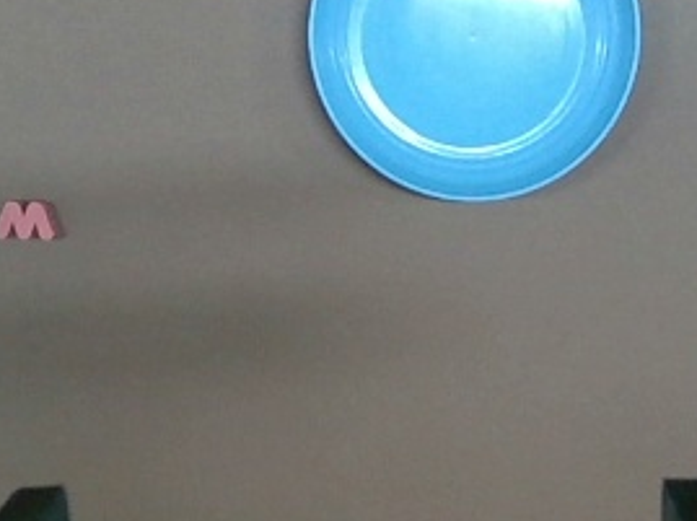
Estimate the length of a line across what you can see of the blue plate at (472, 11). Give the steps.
True size ≈ 19.6 cm
Edges: (309, 34), (638, 34)
Apparent size = 638 - 309 = 329 px
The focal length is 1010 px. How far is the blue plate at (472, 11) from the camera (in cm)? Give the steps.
Distance from the camera = focal length · true size / apparent size = 1010 · 19.6 / 329 = 60.2 cm
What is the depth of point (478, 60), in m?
0.615
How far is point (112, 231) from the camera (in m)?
0.622
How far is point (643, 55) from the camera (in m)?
0.625
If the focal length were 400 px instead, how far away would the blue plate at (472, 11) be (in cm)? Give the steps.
Distance from the camera = focal length · true size / apparent size = 400 · 19.6 / 329 = 23.8 cm
